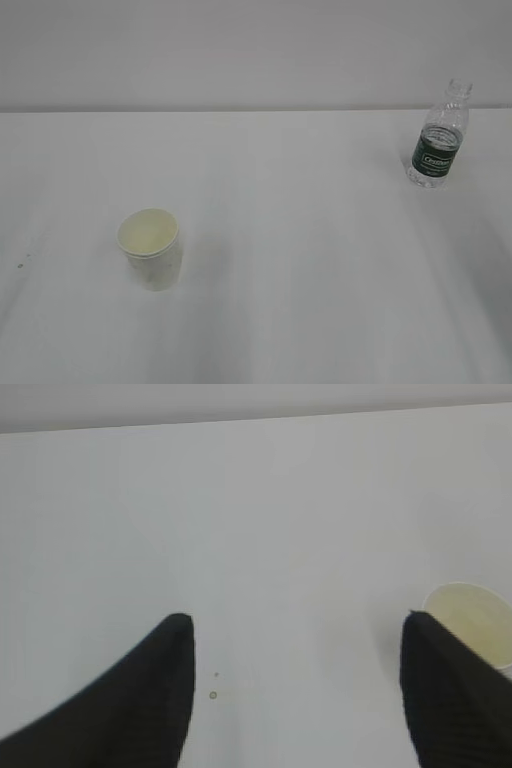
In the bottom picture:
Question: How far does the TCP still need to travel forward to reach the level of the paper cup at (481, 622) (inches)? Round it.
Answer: About 9 inches

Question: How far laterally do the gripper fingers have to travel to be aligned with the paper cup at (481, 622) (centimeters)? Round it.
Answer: Right: 15 centimeters

